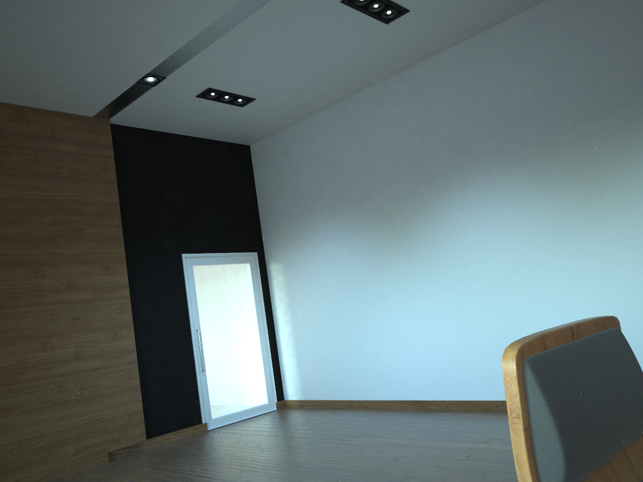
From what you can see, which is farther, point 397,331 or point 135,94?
point 397,331

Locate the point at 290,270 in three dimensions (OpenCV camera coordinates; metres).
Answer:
(-0.42, 0.05, 7.47)

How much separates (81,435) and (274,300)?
3032 millimetres

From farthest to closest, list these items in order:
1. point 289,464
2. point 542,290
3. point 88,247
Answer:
point 88,247 > point 542,290 > point 289,464

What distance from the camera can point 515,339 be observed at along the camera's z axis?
537 cm

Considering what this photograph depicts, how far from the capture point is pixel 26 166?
18.3 feet

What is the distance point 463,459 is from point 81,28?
4.45 meters

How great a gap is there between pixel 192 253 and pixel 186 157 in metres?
1.25

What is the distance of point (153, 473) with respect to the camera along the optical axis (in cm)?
496

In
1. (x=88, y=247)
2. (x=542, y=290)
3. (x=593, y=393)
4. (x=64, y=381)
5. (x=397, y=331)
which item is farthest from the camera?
(x=397, y=331)

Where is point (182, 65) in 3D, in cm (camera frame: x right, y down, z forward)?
(-133, -192, 530)

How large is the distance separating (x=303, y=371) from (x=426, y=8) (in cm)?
458

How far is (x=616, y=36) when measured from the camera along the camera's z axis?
15.3 ft

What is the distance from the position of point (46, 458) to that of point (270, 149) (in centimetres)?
460

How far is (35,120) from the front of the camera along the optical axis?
5.72 metres

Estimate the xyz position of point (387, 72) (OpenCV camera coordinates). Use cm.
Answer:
(73, -214, 613)

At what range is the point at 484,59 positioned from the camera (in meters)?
5.48

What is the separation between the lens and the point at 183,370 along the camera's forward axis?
6.60 m

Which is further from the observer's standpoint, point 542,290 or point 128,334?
point 128,334

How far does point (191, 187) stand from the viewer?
280 inches

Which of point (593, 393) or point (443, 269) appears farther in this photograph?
point (443, 269)

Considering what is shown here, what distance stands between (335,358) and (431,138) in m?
2.91

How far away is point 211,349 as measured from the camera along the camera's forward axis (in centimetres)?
696
